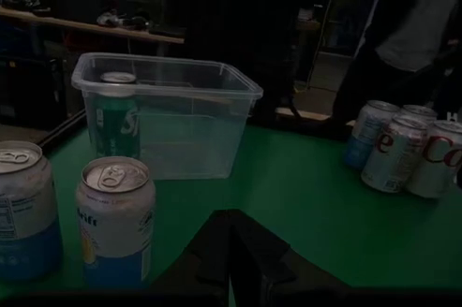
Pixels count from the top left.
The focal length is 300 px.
Counting only the direction the gripper points, the green Sprite can at (x=115, y=129) is ahead of the jaw tips by thirty centimetres.
Compared with the jaws, the green Sprite can at (x=115, y=129) is off to the left.
